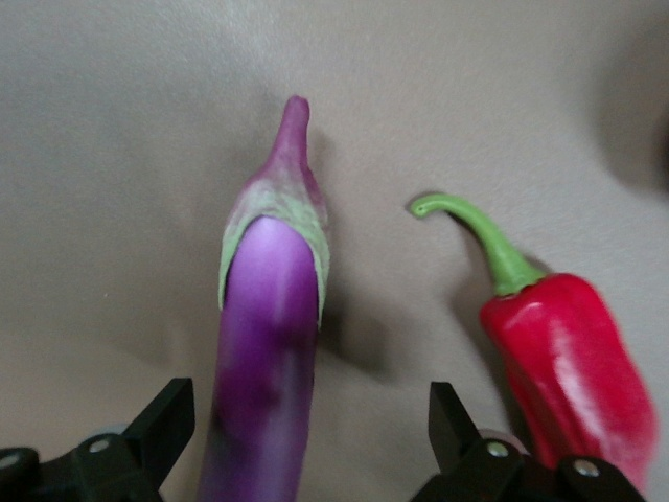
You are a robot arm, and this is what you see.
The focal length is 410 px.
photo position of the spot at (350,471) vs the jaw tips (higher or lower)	lower
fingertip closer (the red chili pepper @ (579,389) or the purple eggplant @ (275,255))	purple eggplant
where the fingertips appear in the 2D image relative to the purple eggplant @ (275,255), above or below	below
